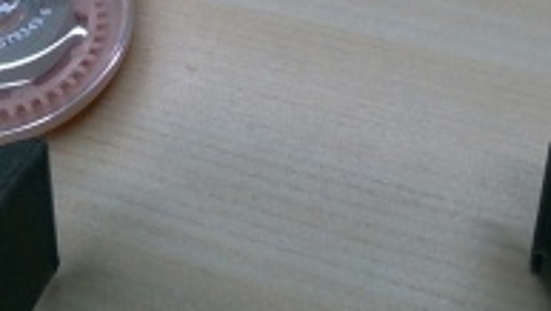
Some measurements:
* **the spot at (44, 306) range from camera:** 10 cm
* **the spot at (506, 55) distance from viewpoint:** 13 cm
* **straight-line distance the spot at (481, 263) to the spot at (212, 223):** 5 cm
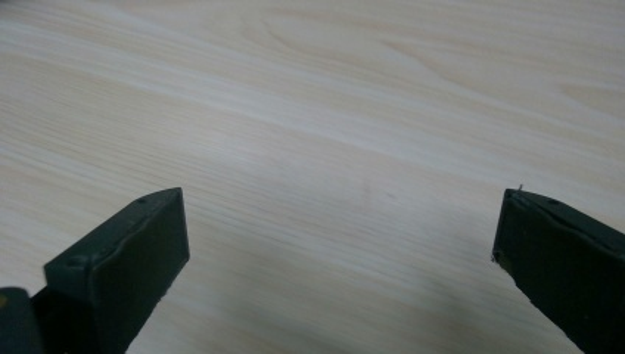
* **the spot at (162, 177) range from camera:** 13 cm
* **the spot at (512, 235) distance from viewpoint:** 8 cm
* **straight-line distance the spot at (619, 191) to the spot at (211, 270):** 16 cm
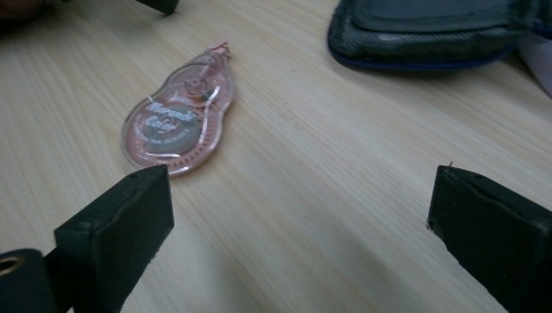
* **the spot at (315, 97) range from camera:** 17 cm
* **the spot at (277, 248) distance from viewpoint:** 12 cm
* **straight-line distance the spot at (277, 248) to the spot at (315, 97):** 9 cm
